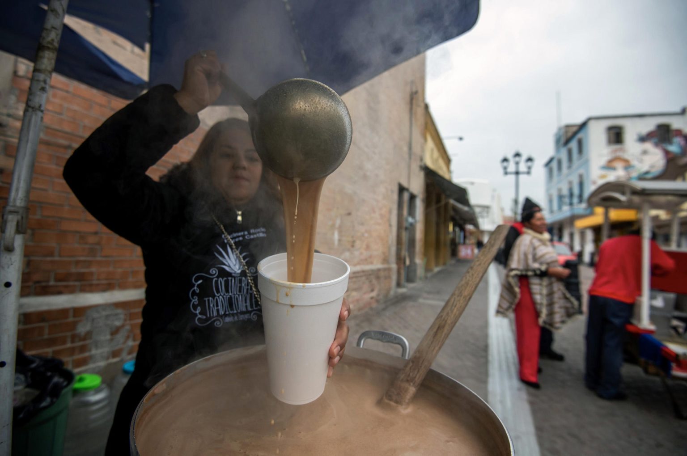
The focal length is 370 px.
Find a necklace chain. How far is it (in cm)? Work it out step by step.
Pixel: (239, 257)
Edge pixels: (213, 213), (261, 304)
Span in the image = sqrt((261 - 213)**2 + (304 - 213)**2) = 103 px
Physical span ~ 20.4 cm
Depth = focal length * physical span / span in the image = 370 * 20.4 / 103 = 73.3 cm
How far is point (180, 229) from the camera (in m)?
0.718
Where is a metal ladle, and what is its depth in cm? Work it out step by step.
Pixel: (297, 127)
Edge pixels: (220, 78), (345, 157)
Span in the image = sqrt((345 - 220)**2 + (157 - 78)**2) = 148 px
Physical span ~ 18.9 cm
Depth = focal length * physical span / span in the image = 370 * 18.9 / 148 = 47.2 cm
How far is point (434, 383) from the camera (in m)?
0.631
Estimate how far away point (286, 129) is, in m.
0.465
